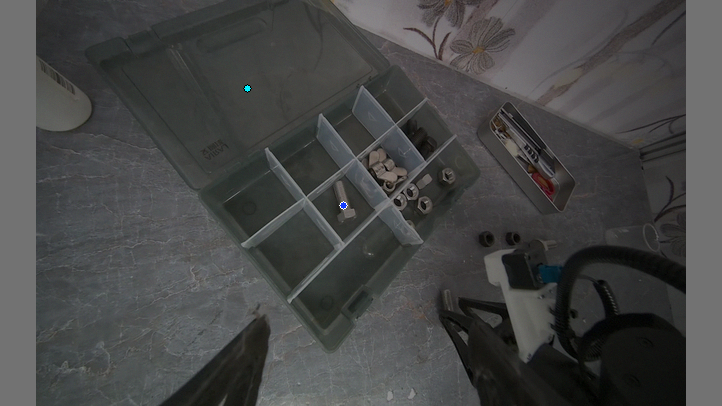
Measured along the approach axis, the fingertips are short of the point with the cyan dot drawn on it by 27 centimeters.
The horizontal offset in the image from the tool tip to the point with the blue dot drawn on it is 3 centimeters left.
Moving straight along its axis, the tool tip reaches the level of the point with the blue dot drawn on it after 20 centimeters.
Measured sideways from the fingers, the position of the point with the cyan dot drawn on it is 16 centimeters left.
